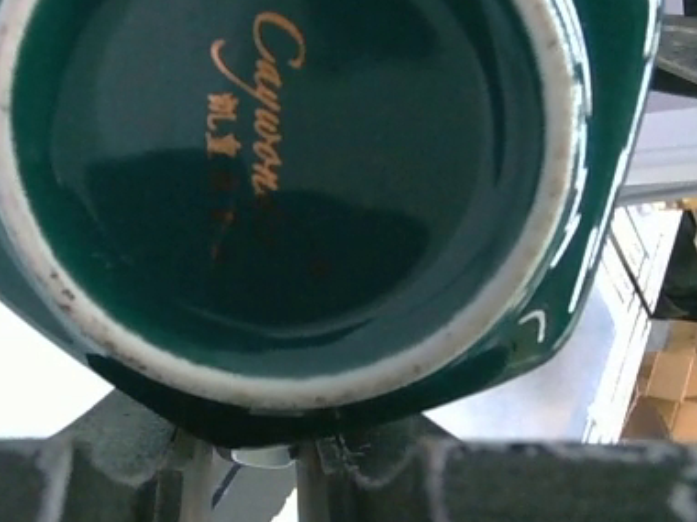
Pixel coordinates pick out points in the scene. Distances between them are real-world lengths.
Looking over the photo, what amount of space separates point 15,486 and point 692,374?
266.9 cm

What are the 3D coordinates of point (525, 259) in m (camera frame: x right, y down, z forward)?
(0.016, 0.000, 0.069)

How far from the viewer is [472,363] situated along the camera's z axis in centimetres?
7.4

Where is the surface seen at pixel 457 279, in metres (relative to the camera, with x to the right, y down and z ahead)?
(0.010, 0.002, 0.071)

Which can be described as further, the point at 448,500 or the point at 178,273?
the point at 178,273

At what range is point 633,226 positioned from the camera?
1.163 m

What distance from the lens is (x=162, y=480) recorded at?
6.1 centimetres

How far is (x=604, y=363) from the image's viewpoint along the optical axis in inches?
41.80

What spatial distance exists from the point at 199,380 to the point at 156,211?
0.017m

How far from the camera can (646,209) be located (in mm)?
1208

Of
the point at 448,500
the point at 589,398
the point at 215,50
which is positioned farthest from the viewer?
the point at 589,398

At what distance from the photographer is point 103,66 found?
66mm

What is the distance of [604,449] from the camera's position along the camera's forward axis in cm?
3.7

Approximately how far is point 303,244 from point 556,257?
0.024 m

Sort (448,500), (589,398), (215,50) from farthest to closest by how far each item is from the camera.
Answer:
(589,398)
(215,50)
(448,500)

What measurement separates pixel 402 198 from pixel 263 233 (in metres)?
0.014

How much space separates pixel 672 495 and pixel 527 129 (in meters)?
0.039

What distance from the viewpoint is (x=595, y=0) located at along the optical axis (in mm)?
65

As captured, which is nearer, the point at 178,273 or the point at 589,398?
the point at 178,273

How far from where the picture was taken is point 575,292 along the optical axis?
2.99 inches

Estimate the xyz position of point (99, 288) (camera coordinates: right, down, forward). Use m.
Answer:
(-0.024, 0.003, 0.068)

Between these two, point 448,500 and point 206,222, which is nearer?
point 448,500
